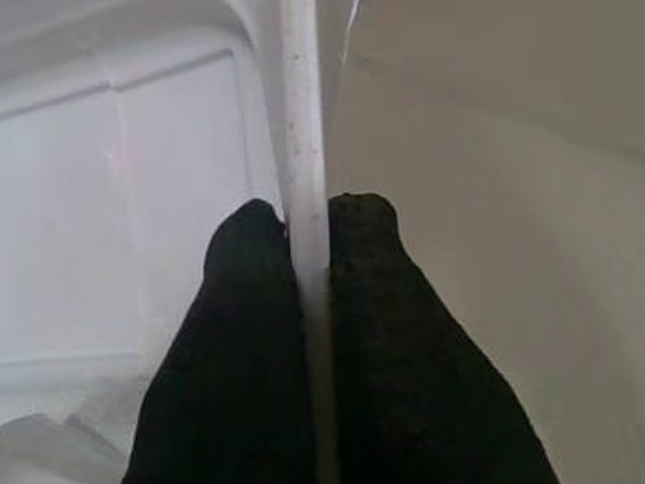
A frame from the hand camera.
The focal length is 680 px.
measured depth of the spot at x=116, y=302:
5.8 inches
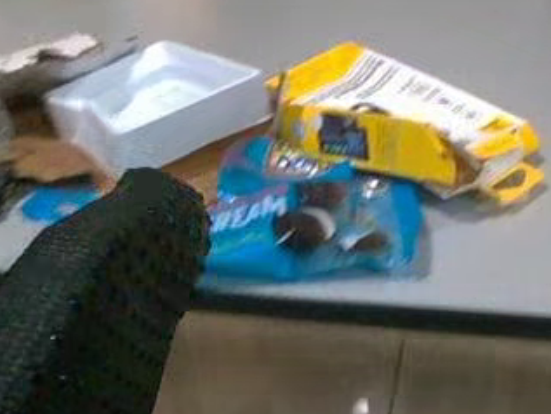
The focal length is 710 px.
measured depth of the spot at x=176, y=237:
3.7 inches
